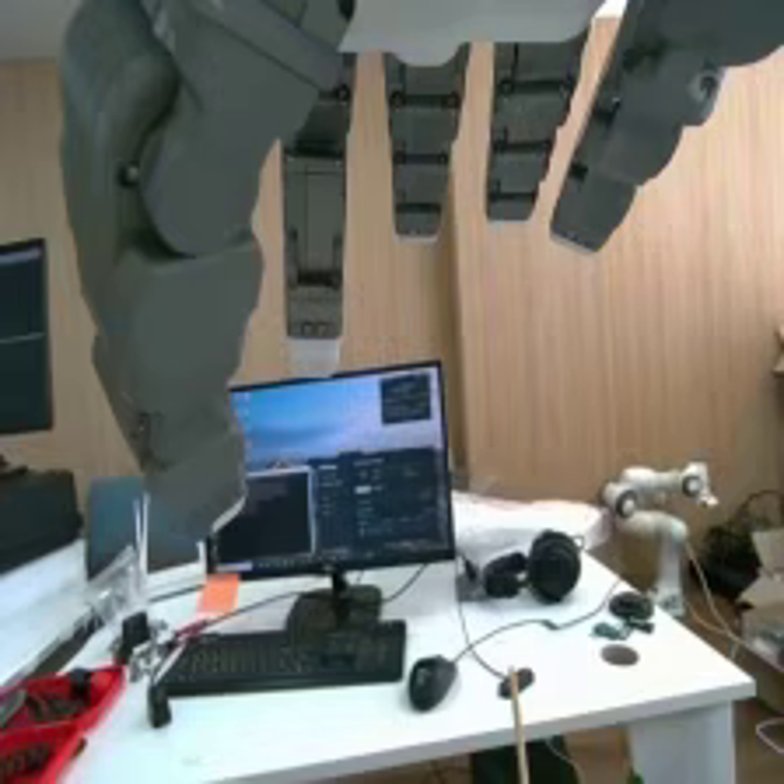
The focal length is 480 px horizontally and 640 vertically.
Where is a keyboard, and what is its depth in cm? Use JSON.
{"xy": [208, 666], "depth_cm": 87.5}
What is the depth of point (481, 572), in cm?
108.3
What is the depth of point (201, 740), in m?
0.720
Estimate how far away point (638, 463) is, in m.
2.777
